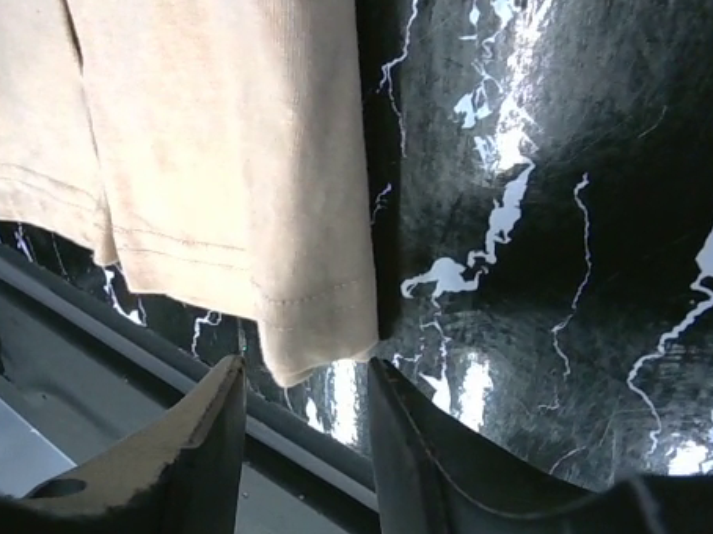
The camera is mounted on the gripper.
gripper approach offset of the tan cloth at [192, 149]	6.9 cm
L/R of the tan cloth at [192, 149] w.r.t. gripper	Left
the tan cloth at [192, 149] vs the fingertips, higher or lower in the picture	Higher
